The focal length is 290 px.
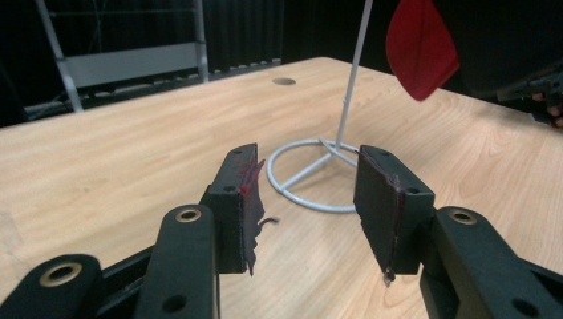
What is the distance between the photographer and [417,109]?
0.518m

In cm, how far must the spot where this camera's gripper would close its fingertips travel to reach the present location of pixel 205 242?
5.9

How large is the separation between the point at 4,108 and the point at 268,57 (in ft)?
6.856

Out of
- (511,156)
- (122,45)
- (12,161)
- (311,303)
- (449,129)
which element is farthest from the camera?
(122,45)

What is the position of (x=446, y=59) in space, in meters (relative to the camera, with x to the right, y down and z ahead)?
(0.129, -0.079, 0.224)

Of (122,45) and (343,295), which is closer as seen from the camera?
(343,295)

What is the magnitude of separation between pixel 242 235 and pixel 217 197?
0.013 meters

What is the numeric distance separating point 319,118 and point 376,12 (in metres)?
1.329

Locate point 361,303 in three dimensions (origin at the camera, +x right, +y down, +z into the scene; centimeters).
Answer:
(5.7, 10.2, 20.5)

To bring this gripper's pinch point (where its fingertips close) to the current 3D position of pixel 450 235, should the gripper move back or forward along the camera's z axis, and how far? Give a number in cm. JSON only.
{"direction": "back", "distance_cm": 5.0}

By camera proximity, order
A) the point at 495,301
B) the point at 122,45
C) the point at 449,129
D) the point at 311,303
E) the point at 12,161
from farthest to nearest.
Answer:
the point at 122,45 > the point at 449,129 > the point at 12,161 > the point at 311,303 > the point at 495,301

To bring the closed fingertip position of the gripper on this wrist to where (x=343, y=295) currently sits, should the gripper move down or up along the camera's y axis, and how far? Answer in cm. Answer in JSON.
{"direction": "down", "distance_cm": 9.1}

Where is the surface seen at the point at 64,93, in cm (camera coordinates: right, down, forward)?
(-136.2, -41.5, 179.2)

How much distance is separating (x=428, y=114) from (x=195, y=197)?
16.47 inches

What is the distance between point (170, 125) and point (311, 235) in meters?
0.271

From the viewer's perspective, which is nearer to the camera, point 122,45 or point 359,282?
point 359,282

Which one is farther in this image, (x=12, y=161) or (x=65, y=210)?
(x=12, y=161)

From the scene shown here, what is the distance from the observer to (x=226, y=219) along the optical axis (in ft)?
0.251

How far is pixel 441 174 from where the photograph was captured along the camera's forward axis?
0.348 meters

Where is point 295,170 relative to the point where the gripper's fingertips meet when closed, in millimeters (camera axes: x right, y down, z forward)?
(7, 5, 224)

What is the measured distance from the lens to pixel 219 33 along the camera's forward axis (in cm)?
238.6

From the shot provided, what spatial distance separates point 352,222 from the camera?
0.272m

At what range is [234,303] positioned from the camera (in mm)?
200

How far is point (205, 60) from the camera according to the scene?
6.051 ft

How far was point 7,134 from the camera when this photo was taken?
1.204 ft

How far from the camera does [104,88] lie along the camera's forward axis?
2011mm

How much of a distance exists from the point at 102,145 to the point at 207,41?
2.235 meters
